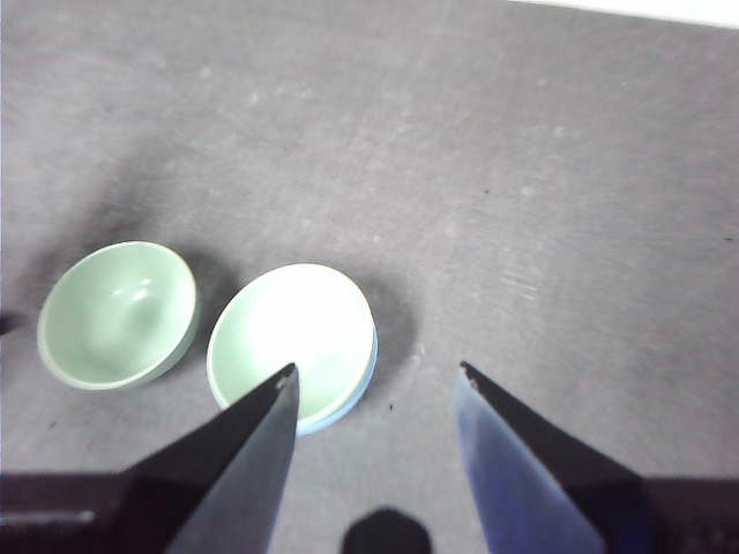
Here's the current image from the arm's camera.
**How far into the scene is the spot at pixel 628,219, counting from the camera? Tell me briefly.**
The depth of the spot at pixel 628,219 is 19.6 inches.

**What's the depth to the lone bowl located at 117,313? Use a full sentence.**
The picture puts the lone bowl located at 117,313 at a depth of 19.5 inches.

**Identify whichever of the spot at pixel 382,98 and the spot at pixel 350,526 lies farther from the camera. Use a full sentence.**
From the camera's viewpoint, the farther of the spot at pixel 382,98 and the spot at pixel 350,526 is the spot at pixel 382,98.

